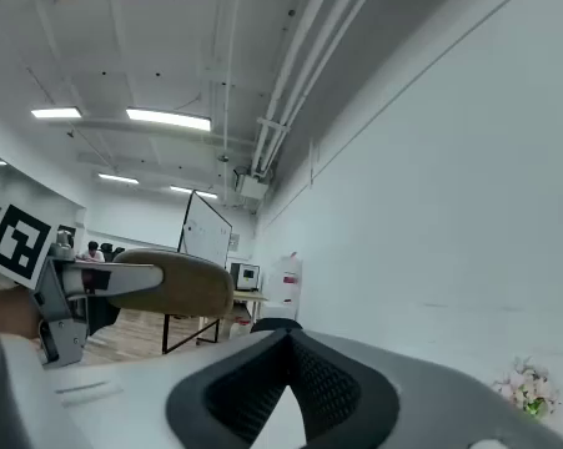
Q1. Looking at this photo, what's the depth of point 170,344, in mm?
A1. 2044

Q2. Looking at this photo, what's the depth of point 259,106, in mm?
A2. 2620

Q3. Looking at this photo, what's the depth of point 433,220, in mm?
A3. 581

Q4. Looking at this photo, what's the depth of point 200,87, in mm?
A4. 2334

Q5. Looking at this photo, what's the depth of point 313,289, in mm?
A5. 1382

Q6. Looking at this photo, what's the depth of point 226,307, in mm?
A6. 219

